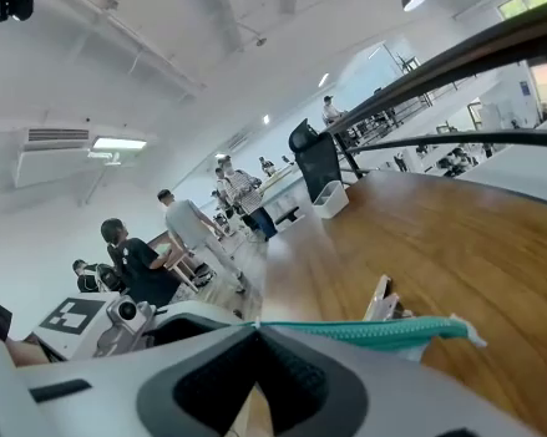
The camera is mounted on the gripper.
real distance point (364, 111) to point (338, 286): 795 millimetres.
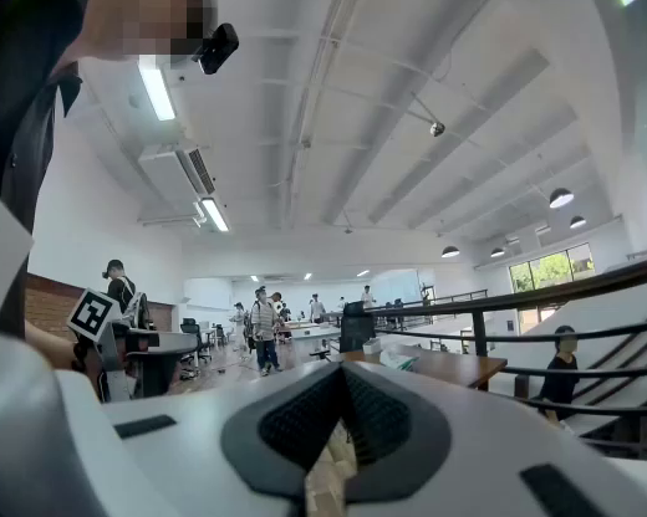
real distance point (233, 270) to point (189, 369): 2457 millimetres.
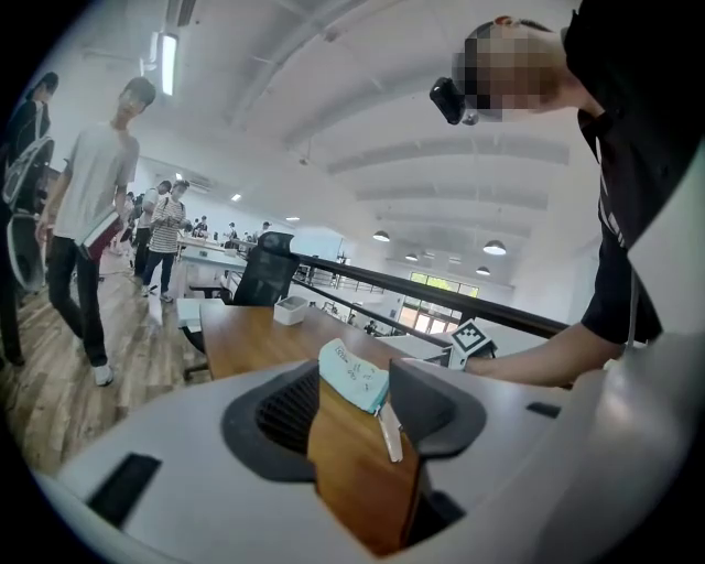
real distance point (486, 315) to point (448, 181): 3973 millimetres.
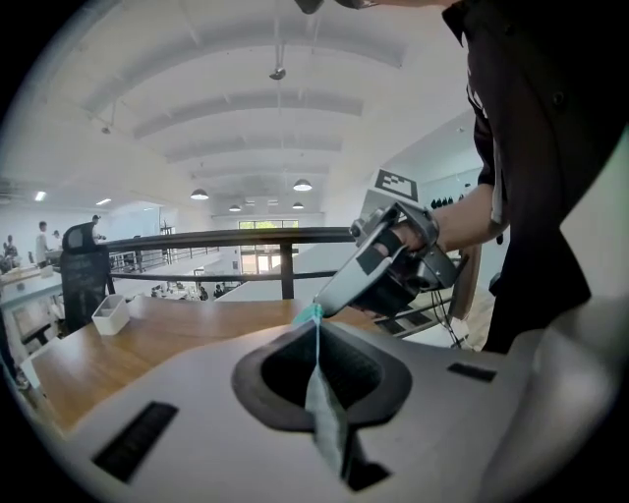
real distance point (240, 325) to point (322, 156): 4933 millimetres.
